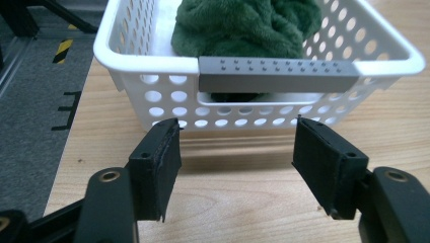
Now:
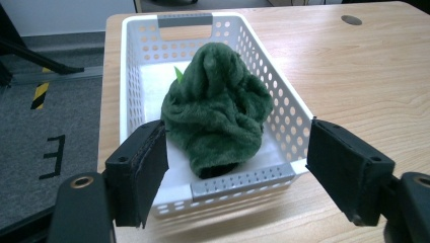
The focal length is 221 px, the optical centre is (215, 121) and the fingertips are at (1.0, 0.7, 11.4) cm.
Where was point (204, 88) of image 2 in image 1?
out of view
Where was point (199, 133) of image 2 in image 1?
[220, 40]
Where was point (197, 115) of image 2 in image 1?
[220, 4]
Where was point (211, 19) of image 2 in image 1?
out of view
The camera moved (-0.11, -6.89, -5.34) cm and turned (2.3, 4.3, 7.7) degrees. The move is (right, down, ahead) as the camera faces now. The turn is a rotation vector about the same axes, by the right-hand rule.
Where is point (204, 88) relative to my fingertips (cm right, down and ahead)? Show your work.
Same point in image 1: out of view, so can't triangulate
Depth by eye: about 21.3 cm
Right of the camera = (x - centre x) * depth / focal length = (204 - 215) * 21.3 / 221 = -1.1 cm
Down from the camera = (y - centre y) * depth / focal length = (88 - 121) * 21.3 / 221 = -3.2 cm
Offset = (right, down, depth) - fingertips = (-1.1, -3.2, 21.3) - (1.0, 0.7, 11.4) = (-2.1, -3.9, 9.9) cm
Between the fingers? no
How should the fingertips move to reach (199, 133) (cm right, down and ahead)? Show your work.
Same point in image 1: (220, 40)
Lens distortion: small
Corrected for the turn = (220, 40) rotated by (-2.3, -4.3, -7.7) degrees = (193, 51)
Parallax in y = 51 - 133 = -82 px
Pixels from centre = 51 - 121 = -70 px
Depth = (focal length * move down - pixels from centre * move ahead) / parallax = (221 * (-6.89) - (-70) * (-5.34)) / (-82) = (-1522.69 - 373.8) / (-82) = -1896.49 / (-82) = 23.1 cm
Right of the camera = (x - centre x) * depth / focal length = (199 - 215) * 23.1 / 221 = -1.7 cm
Down from the camera = (y - centre y) * depth / focal length = (133 - 121) * 23.1 / 221 = 1.3 cm
Offset = (right, down, depth) - fingertips = (-1.7, 1.3, 23.1) - (1.0, 0.7, 11.4) = (-2.7, 0.6, 11.7) cm
Between the fingers? no
